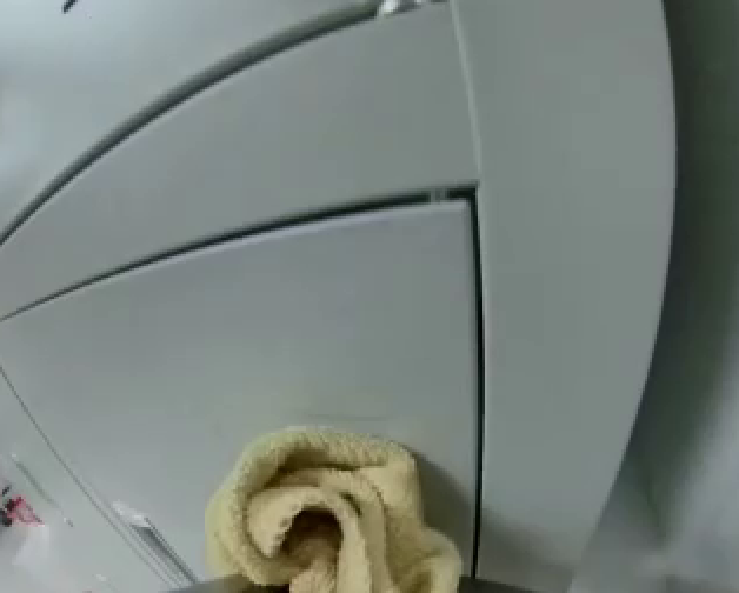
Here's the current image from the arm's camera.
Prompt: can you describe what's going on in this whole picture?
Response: a bunched-up, pale yellow cloth is at the bottom of the view, in front of smooth grey-white cabinet panels. the view is tilted and a bit blurry, with a handle on the lower left and a small bit of red near the left edge.

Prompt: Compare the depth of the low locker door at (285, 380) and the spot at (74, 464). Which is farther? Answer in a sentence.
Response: In this photo, of the low locker door at (285, 380) and the spot at (74, 464), the more distant one is the spot at (74, 464).

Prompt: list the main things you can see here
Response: yellow cloth, pale cabinet panels, a handle, something small and red

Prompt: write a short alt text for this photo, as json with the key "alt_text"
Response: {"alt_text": "a crumpled yellow cloth in front of pale grey cabinet panels"}

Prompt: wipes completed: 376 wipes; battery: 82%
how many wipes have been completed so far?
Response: 376 wipes have been completed so far.

